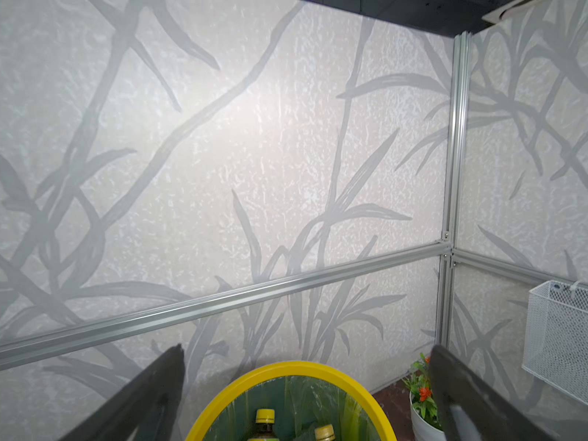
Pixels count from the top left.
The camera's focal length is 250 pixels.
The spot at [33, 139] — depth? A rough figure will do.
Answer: about 39 centimeters
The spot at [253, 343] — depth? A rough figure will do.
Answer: about 59 centimeters
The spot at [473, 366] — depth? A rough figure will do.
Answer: about 75 centimeters
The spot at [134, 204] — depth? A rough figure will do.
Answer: about 45 centimeters
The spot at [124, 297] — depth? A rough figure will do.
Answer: about 47 centimeters
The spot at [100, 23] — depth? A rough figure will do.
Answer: about 39 centimeters
